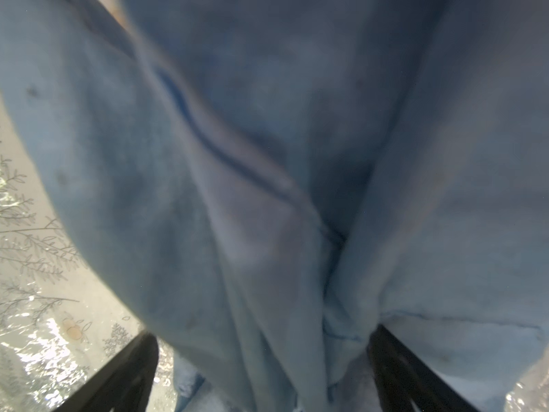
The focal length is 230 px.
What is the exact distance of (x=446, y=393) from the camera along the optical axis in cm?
6.6

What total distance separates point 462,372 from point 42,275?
232 millimetres

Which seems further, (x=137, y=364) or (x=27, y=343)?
(x=27, y=343)

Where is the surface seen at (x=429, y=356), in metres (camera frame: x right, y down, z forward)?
(0.063, 0.058, 0.099)

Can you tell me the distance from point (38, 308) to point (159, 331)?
0.117m

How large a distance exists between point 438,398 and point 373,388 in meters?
0.033

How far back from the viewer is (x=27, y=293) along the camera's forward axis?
5.60 inches

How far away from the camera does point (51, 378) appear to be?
160 mm

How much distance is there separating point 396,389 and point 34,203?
0.200 m

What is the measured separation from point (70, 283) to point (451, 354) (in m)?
0.209

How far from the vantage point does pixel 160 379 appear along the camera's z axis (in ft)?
0.520

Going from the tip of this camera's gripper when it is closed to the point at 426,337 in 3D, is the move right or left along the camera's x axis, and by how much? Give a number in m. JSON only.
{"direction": "right", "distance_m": 0.067}

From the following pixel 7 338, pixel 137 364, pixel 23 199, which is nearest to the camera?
pixel 137 364

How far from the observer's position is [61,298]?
0.143 m

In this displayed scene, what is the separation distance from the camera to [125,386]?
76 mm

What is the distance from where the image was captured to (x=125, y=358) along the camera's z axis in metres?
0.074

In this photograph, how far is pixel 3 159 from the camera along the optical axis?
12.0 centimetres

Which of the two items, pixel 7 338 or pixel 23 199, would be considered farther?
pixel 7 338

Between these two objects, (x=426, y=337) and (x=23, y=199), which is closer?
(x=426, y=337)

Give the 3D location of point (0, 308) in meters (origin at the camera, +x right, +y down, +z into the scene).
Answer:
(-0.190, 0.066, 0.146)

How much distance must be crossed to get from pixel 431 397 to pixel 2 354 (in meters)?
0.266

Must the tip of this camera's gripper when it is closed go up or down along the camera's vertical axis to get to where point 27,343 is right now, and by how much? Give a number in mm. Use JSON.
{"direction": "down", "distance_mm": 41}

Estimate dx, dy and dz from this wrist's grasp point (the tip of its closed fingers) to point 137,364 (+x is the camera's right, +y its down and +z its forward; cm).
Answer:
(-4.5, 0.4, -1.3)

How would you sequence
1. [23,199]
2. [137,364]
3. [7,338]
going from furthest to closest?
1. [7,338]
2. [23,199]
3. [137,364]

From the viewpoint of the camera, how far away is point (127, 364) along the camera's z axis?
0.246ft

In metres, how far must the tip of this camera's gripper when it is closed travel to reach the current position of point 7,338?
0.198

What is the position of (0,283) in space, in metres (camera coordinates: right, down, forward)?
(-0.183, 0.048, 0.140)
